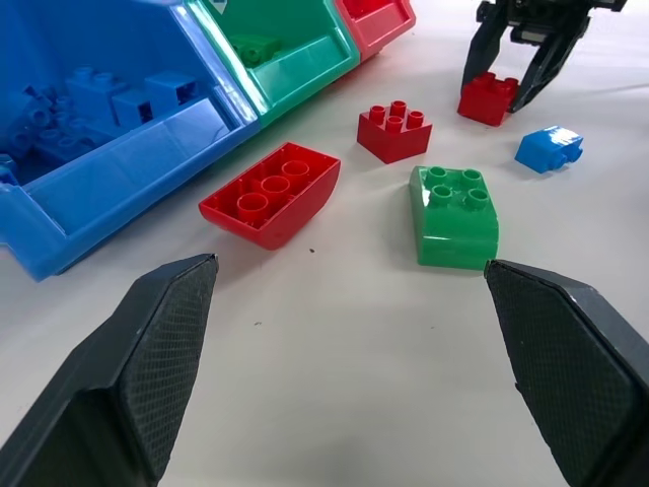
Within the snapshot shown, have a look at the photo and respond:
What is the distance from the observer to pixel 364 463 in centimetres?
10.8

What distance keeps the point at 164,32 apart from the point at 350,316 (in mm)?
154

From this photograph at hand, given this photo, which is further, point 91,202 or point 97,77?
point 97,77

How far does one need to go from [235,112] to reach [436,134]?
13.2 cm

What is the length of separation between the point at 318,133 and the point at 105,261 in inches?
5.78

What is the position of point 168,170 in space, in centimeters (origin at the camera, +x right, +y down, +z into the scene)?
(-6.3, -3.0, 16.2)

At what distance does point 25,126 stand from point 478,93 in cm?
27.1

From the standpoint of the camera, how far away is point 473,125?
0.266 m

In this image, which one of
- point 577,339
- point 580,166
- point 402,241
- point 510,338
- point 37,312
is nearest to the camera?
point 577,339

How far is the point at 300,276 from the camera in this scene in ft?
0.536

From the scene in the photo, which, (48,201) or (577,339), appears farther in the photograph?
(48,201)

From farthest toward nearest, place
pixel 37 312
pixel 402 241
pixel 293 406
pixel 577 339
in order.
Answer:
1. pixel 402 241
2. pixel 37 312
3. pixel 293 406
4. pixel 577 339

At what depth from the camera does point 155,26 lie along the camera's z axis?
0.184 m

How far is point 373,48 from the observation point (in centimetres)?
29.9

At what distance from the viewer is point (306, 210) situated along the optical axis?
177 millimetres

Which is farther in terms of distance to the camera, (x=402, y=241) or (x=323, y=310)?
(x=402, y=241)

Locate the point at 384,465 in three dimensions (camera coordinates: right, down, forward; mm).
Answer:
(16, 60, 108)

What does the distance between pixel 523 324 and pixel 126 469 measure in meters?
0.080

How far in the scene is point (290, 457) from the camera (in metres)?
0.109

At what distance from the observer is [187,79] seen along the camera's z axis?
0.616 ft

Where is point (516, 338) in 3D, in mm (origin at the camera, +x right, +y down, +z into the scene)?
(43, 21, 88)

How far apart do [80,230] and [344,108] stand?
0.647 feet

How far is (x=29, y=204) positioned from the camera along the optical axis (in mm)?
124
